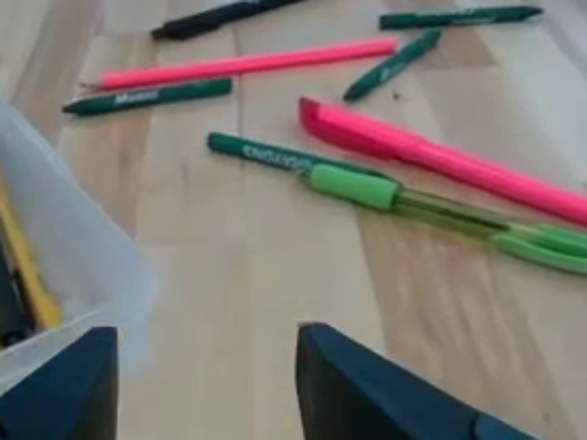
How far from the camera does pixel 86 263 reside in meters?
0.238

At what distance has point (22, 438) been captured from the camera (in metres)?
0.063

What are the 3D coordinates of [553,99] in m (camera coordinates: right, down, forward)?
(0.119, -0.057, 0.360)

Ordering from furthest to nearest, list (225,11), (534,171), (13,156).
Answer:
(225,11), (534,171), (13,156)

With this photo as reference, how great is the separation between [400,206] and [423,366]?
7.7 centimetres

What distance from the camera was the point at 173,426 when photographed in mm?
203

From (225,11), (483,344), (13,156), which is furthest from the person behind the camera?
(225,11)

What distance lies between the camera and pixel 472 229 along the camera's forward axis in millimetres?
276

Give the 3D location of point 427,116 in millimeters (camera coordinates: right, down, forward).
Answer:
(60, -48, 345)

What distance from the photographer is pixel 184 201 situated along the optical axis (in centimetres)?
29.0

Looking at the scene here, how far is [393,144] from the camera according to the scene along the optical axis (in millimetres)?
313

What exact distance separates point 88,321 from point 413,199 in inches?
5.72

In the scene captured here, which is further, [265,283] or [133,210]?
[133,210]

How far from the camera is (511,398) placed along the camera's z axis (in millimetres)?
220

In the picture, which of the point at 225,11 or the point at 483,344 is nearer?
the point at 483,344

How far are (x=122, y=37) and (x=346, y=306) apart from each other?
0.254 meters

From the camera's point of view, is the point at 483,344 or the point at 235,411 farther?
the point at 483,344

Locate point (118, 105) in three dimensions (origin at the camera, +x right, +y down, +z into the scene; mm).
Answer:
(-89, -58, 345)

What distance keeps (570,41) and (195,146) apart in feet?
0.707

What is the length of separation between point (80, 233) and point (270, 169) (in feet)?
0.337

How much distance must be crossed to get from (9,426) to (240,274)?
191 mm

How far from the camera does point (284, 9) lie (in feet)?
1.468

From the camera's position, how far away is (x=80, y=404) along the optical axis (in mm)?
73
